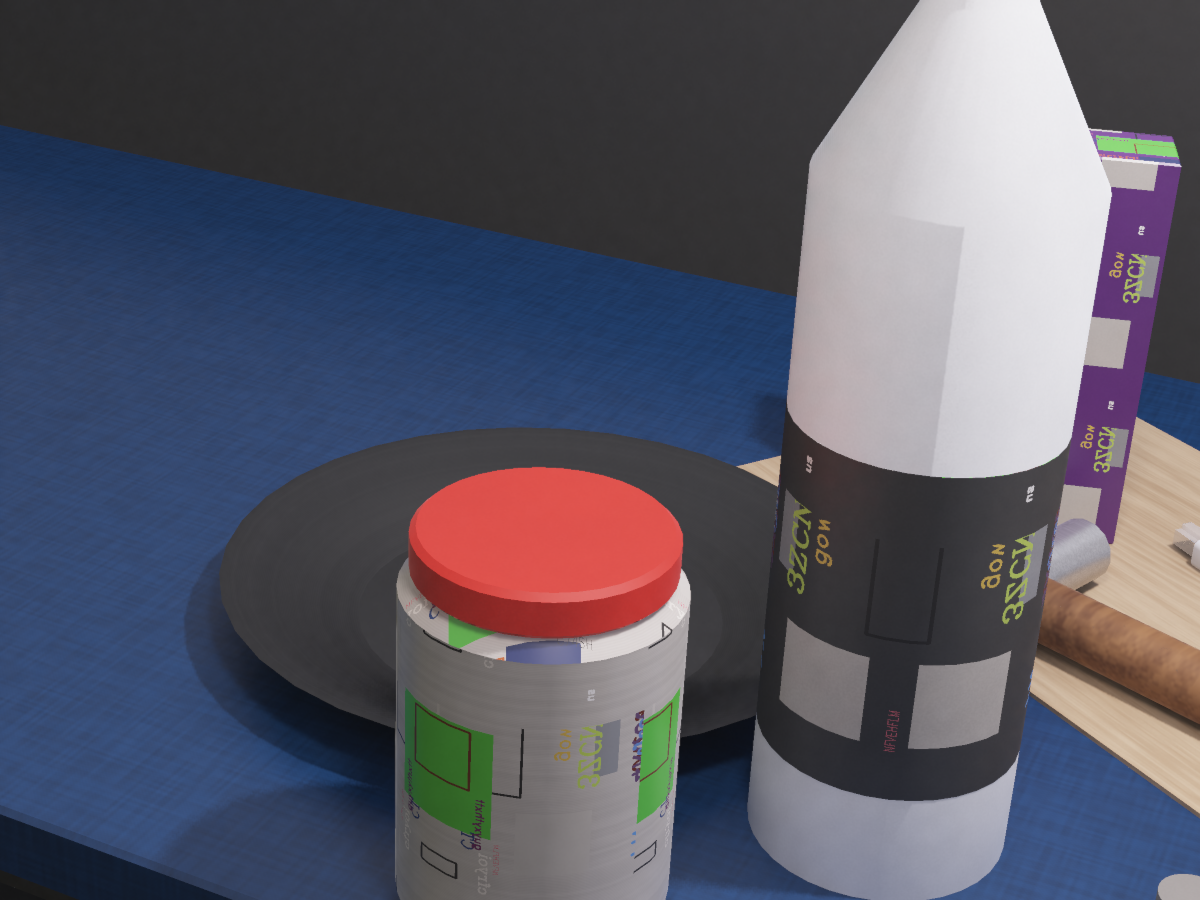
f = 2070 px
the depth at point <714, 786> in centimeters? Tell me briefly.
=> It's about 72.5 centimetres away.
How far away from the viewer does the jar at <538, 690> sit in centimeters? Tell me briefly.
=> The depth is 58.3 centimetres.
Determine the distance from point <73, 255> to the jar at <538, 690>. Report lengths in centimeters. Tell me briefly.
=> Roughly 64.8 centimetres.
In this picture, how far from the camera is point <73, 255> in centimeters? Tell me briefly.
=> It's about 114.3 centimetres away.
What's the as-the-crow-flies distance from point <381, 381> to point <1146, 876> in centimeters? Tell me briefly.
=> About 46.8 centimetres apart.
How far is point <295, 560> from me, looking through this camera in centimeters? Tell me briefly.
=> 82.4 centimetres or so.
Tell me which of point <381, 381> and point <635, 532> sits nearer to the lens. Tell me briefly.
=> That's point <635, 532>.
